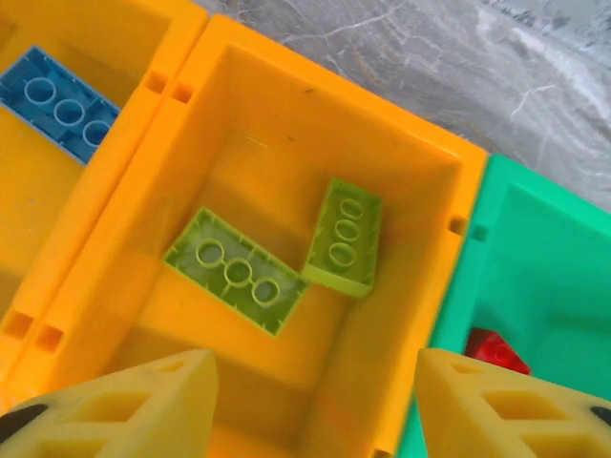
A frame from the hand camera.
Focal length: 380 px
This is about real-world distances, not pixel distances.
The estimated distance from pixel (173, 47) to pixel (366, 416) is 15 cm.
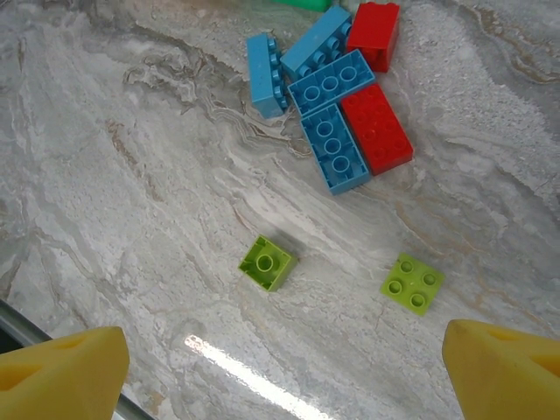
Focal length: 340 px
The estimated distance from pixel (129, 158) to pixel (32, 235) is 14 cm.
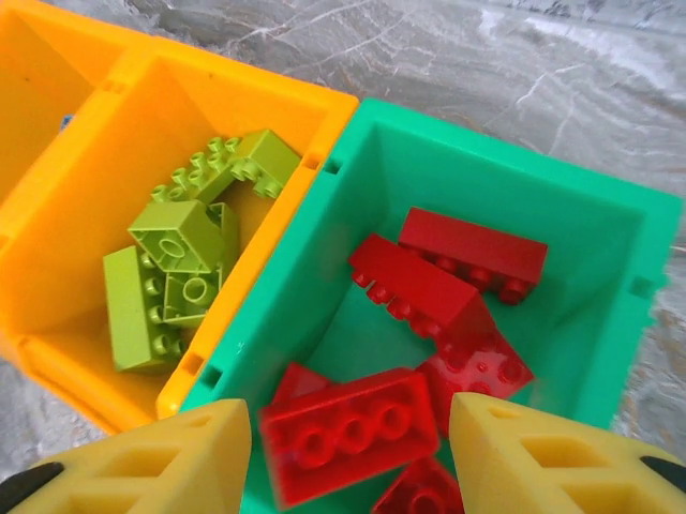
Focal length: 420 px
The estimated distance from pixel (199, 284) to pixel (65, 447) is 12 cm.
